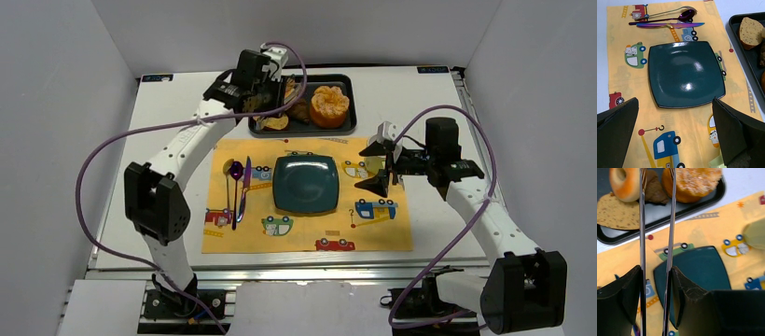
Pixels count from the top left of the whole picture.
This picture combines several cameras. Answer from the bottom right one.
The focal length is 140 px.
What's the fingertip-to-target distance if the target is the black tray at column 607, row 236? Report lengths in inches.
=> It's 9.1 inches.
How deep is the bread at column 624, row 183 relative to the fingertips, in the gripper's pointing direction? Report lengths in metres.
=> That'd be 0.191 metres.
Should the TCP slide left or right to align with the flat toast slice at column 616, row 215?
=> Hmm, left.
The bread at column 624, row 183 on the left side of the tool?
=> yes
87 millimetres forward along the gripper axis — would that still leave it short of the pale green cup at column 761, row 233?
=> yes
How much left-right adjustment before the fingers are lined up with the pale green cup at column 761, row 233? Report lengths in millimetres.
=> For the pale green cup at column 761, row 233: 232 millimetres right.
